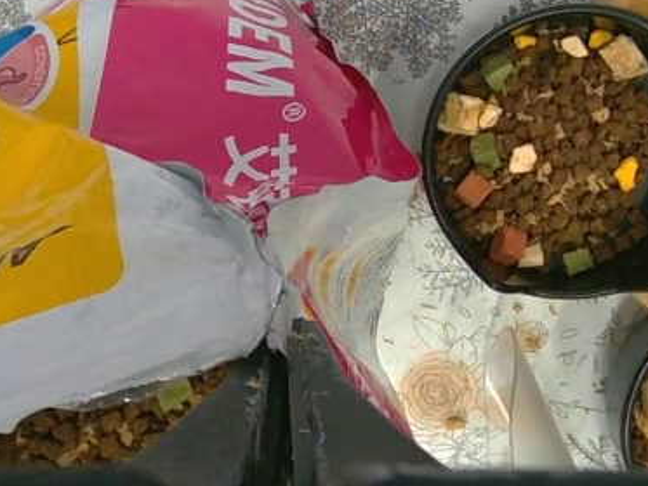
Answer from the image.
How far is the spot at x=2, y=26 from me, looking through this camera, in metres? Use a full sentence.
The distance between the lens and the spot at x=2, y=26 is 0.40 m.

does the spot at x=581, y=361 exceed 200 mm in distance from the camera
Yes.

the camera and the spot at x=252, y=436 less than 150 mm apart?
Yes.

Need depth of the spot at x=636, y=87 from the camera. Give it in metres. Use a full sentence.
From where the picture was taken, the spot at x=636, y=87 is about 0.35 m away.

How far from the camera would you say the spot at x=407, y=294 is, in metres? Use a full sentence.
In camera coordinates, the spot at x=407, y=294 has a depth of 0.40 m.

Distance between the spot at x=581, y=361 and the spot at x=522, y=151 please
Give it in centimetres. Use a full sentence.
The distance from the spot at x=581, y=361 to the spot at x=522, y=151 is 13 cm.

